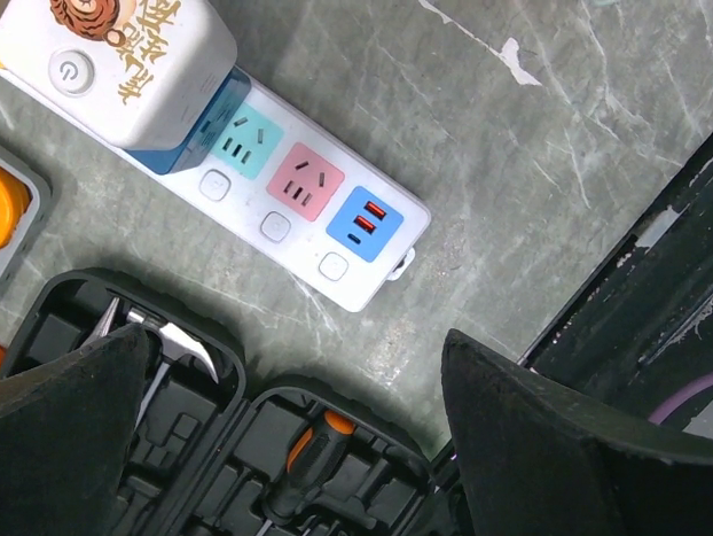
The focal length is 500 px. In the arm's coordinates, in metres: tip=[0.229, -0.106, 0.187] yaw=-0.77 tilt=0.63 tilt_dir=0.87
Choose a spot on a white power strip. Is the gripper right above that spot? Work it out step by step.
White power strip: at (341, 243)
Where the gripper would land: (318, 242)
Offset right in the picture ≈ 0.013 m
Offset up in the picture ≈ 0.000 m
Picture right, in the arm's axes = (cos(yaw), sin(yaw)) = (cos(-0.77), sin(-0.77)) = (0.718, -0.696)
Picture up, in the arm's axes = (-sin(yaw), cos(yaw)) = (0.696, 0.718)
Move = offset right × picture right + offset up × picture up = 0.013 × (0.718, -0.696) + 0.000 × (0.696, 0.718) = (0.009, -0.009) m
Target = tip + move = (0.229, -0.106) + (0.009, -0.009) = (0.238, -0.115) m
Length of the move = √(0.009² + (-0.009)²) = 0.013 m
Lined up (within 0.02 m)? 0.013 < 0.02, so yes
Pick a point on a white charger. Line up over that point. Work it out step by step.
White charger: at (127, 60)
Where the gripper would land: (318, 242)
Offset right in the picture ≈ -0.056 m
Offset up in the picture ≈ 0.082 m
Picture right, in the arm's axes = (cos(yaw), sin(yaw)) = (cos(-0.77), sin(-0.77)) = (0.718, -0.696)
Picture up, in the arm's axes = (-sin(yaw), cos(yaw)) = (0.696, 0.718)
Move = offset right × picture right + offset up × picture up = -0.056 × (0.718, -0.696) + 0.082 × (0.696, 0.718) = (0.017, 0.098) m
Target = tip + move = (0.229, -0.106) + (0.017, 0.098) = (0.246, -0.008) m
Length of the move = √(0.017² + 0.098²) = 0.099 m
Lined up to begin with (within 0.02 m)? 0.099 ≥ 0.02, so no
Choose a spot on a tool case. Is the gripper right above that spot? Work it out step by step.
Tool case: at (216, 436)
Where the gripper would land: (318, 242)
Offset right in the picture ≈ -0.069 m
Offset up in the picture ≈ -0.135 m
Picture right, in the arm's axes = (cos(yaw), sin(yaw)) = (cos(-0.77), sin(-0.77)) = (0.718, -0.696)
Picture up, in the arm's axes = (-sin(yaw), cos(yaw)) = (0.696, 0.718)
Move = offset right × picture right + offset up × picture up = -0.069 × (0.718, -0.696) + (-0.135) × (0.696, 0.718) = (-0.144, -0.049) m
Target = tip + move = (0.229, -0.106) + (-0.144, -0.049) = (0.085, -0.155) m
Length of the move = √((-0.144)² + (-0.049)²) = 0.152 m
Lined up (within 0.02 m)? 0.152 ≥ 0.02, so no
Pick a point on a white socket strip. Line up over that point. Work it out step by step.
White socket strip: at (232, 197)
Where the gripper would land: (318, 242)
Offset right in the picture ≈ -0.051 m
Offset up in the picture ≈ 0.026 m
Picture right, in the arm's axes = (cos(yaw), sin(yaw)) = (cos(-0.77), sin(-0.77)) = (0.718, -0.696)
Picture up, in the arm's axes = (-sin(yaw), cos(yaw)) = (0.696, 0.718)
Move = offset right × picture right + offset up × picture up = -0.051 × (0.718, -0.696) + 0.026 × (0.696, 0.718) = (-0.019, 0.054) m
Target = tip + move = (0.229, -0.106) + (-0.019, 0.054) = (0.210, -0.052) m
Length of the move = √((-0.019)² + 0.054²) = 0.057 m
Lined up to begin with (within 0.02 m)? 0.057 ≥ 0.02, so no
